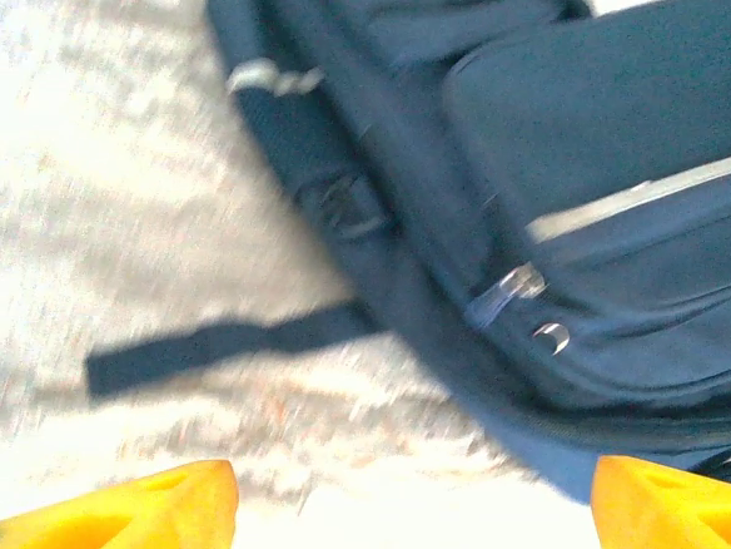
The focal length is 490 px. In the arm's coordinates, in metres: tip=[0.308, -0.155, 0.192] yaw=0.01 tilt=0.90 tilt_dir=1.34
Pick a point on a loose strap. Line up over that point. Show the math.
Loose strap: pixel (225, 345)
Going straight down, the gripper lands at: (305, 498)
Error right in the picture ≈ -0.049 m
Error up in the picture ≈ 0.076 m
Picture right, in the arm's axes = (cos(yaw), sin(yaw)) = (cos(0.01), sin(0.01)) = (1.000, 0.010)
Picture up, in the arm's axes = (-sin(yaw), cos(yaw)) = (-0.010, 1.000)
Move = error right × picture right + error up × picture up = -0.049 × (1.000, 0.010) + 0.076 × (-0.010, 1.000) = (-0.050, 0.076) m
Goal = tip + move = (0.308, -0.155) + (-0.050, 0.076) = (0.258, -0.079) m
Length of the move = √((-0.050)² + 0.076²) = 0.091 m
Already lined up (within 0.02 m)? 0.091 ≥ 0.02, so no
